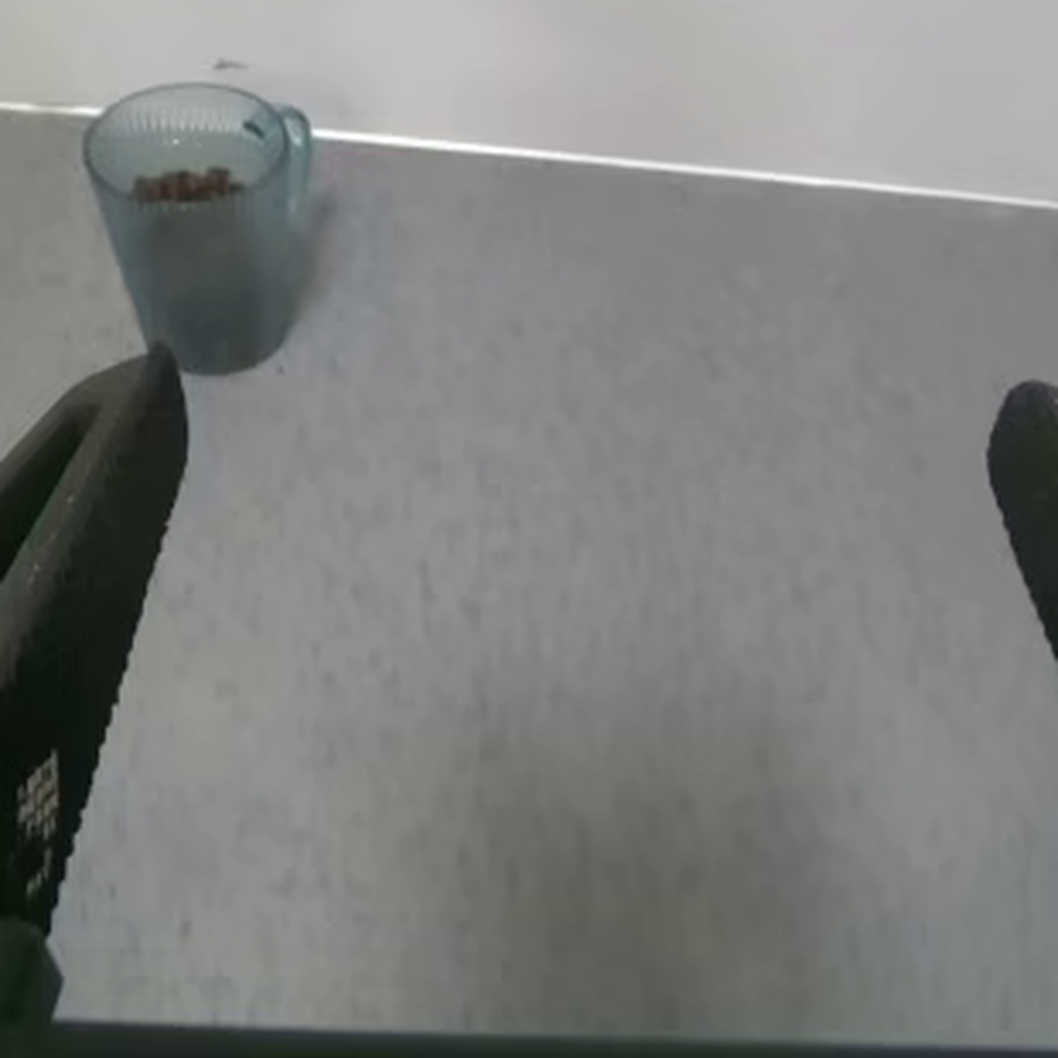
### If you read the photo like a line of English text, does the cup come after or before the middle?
before

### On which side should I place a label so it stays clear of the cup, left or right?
right

